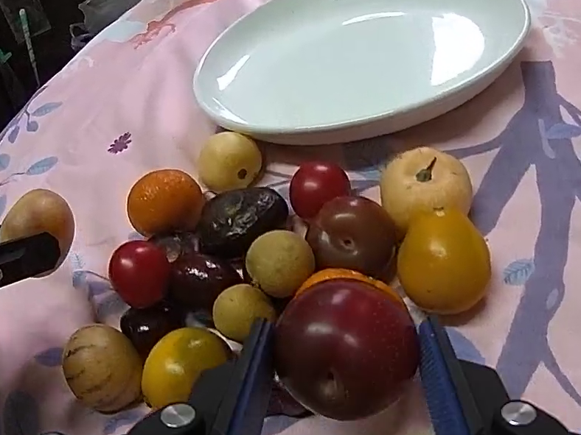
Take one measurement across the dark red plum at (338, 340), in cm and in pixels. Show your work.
Actual size ~ 3.8 cm
Opposite edges: (287, 305), (405, 386)
Size in pixels = sqrt((405 - 287)**2 + (386 - 305)**2) = 143 px
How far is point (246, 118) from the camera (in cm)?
31.1
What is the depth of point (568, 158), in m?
0.22
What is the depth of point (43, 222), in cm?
18.7
